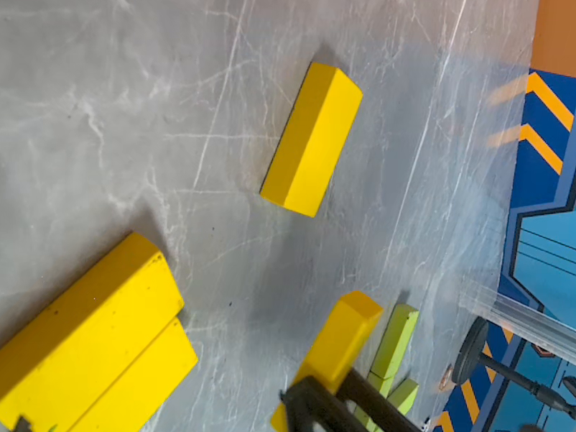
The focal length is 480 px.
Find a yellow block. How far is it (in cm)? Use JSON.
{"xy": [330, 95], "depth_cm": 20.5}
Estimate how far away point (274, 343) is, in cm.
26.6
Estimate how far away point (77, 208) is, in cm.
14.3
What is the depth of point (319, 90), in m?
0.20
